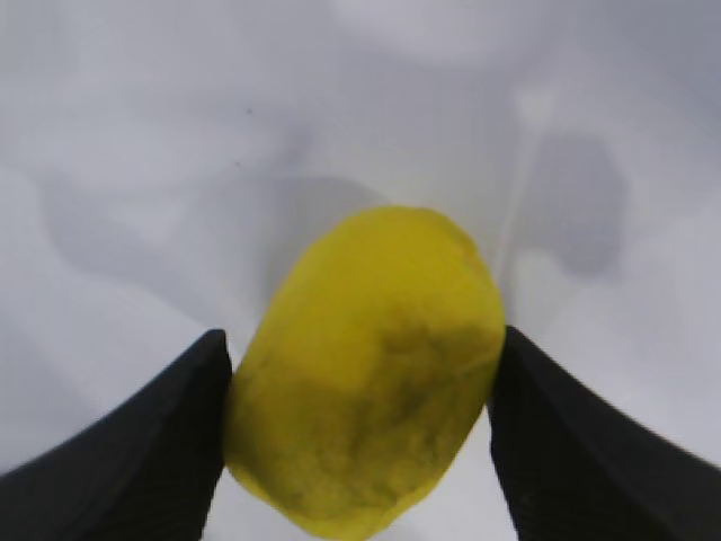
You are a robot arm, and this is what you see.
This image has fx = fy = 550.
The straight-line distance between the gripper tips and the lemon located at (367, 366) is 3cm.
